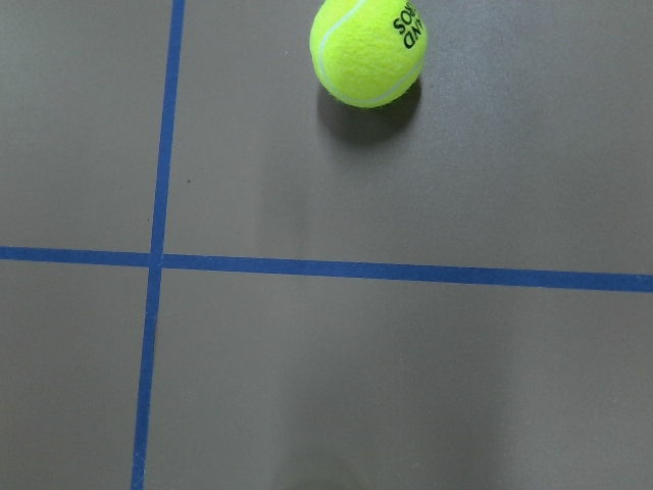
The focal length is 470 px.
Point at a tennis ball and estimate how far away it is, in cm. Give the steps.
Position in the image: (368, 43)
Edges: (311, 54), (424, 54)
Size in the image = 424 - 311 = 113 px
Real size: about 6.4 cm
Distance = focal length * real size / size in the image = 470 * 6.4 / 113 = 26.6 cm
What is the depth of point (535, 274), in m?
0.281
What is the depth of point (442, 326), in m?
0.290
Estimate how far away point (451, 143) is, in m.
0.296
